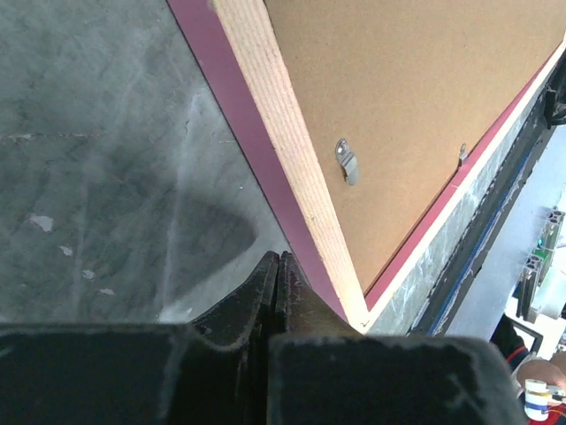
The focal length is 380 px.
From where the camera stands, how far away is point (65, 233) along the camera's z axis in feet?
0.34

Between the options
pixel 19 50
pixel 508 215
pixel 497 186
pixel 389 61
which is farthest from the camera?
pixel 508 215

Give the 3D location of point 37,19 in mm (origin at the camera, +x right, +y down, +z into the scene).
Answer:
(-54, -42, 85)

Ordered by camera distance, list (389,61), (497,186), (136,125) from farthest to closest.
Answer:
1. (497,186)
2. (389,61)
3. (136,125)

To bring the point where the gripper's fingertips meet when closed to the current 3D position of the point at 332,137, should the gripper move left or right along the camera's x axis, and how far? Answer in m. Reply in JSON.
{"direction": "right", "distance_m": 0.021}

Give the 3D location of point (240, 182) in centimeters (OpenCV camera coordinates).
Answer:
(-1.5, -1.1, 14.3)

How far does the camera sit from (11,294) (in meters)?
0.10

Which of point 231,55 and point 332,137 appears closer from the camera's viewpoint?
point 231,55

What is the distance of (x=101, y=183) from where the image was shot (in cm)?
10.7

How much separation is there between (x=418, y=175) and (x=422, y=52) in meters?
0.07

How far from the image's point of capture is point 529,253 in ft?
2.54

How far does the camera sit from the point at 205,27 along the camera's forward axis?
99 millimetres

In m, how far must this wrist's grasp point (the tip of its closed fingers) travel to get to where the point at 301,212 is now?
0.02

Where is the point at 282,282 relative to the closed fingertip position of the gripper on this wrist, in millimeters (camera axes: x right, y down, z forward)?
(1, 2, -40)

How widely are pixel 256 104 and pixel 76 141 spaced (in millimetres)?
48

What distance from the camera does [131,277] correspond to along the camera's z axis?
123 millimetres

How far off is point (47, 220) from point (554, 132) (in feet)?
2.06

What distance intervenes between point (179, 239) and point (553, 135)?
1.923ft

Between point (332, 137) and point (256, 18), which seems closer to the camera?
point (256, 18)

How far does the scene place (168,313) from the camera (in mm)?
140

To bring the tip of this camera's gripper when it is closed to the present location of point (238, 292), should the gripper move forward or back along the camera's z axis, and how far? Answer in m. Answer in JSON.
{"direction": "back", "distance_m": 0.049}

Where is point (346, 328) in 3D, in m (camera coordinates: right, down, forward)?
(0.013, 0.024, 0.077)

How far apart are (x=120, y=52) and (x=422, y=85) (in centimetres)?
15.2

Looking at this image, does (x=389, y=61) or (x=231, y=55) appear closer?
(x=231, y=55)

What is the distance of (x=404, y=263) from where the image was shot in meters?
0.23

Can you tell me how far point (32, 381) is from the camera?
31mm
